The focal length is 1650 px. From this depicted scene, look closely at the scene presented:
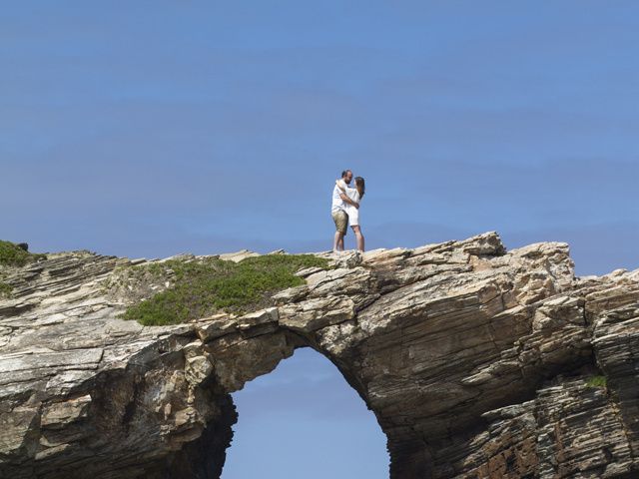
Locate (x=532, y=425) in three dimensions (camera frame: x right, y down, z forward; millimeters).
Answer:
(7952, 6947, 61438)

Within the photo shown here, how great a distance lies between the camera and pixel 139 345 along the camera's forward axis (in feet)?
205

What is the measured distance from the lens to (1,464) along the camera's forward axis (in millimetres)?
60500

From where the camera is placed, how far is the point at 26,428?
60.2 metres

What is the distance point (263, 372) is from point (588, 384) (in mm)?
12551

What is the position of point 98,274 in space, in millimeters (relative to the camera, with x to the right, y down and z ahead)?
(-9366, 1501, 69750)

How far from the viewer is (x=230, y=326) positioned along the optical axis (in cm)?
6334

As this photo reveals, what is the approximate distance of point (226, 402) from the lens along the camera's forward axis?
7512cm

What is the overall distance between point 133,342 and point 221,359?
3.48 metres

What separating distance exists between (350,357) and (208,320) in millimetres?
5720

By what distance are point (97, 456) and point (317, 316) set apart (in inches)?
385

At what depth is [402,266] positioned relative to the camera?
65.2m

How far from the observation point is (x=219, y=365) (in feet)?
209

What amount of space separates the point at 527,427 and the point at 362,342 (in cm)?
697

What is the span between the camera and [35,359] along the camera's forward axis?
62.1m

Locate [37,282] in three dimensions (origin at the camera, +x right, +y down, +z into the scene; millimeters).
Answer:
(-11957, 1841, 69812)

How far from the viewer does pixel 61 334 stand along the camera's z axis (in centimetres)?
6400

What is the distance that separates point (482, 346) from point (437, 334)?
69.5 inches
